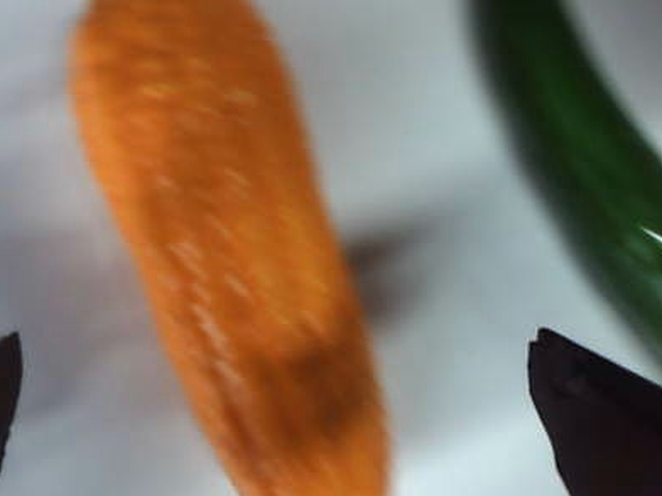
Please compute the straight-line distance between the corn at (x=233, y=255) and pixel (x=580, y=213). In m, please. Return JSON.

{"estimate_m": 0.089}

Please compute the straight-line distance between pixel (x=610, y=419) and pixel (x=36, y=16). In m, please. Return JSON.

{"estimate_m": 0.166}

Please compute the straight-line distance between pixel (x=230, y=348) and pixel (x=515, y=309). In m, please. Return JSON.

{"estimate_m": 0.090}

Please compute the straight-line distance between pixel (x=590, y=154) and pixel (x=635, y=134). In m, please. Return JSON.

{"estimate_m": 0.012}

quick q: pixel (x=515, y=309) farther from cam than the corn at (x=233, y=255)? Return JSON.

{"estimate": true}

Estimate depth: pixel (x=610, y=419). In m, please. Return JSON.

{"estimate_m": 0.097}

